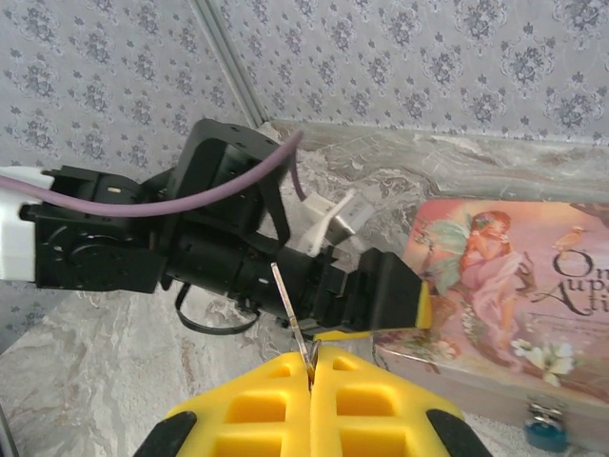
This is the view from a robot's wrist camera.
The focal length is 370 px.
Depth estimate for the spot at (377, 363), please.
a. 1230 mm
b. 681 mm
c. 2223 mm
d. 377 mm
d.
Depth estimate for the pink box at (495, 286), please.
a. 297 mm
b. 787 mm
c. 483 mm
a.
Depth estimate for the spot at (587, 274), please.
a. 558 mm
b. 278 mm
b.
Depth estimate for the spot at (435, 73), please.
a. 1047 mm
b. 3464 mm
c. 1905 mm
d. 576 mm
d.
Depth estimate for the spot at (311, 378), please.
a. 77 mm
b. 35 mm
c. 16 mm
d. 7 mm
a.
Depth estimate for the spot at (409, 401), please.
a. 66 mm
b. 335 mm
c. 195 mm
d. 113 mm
a.
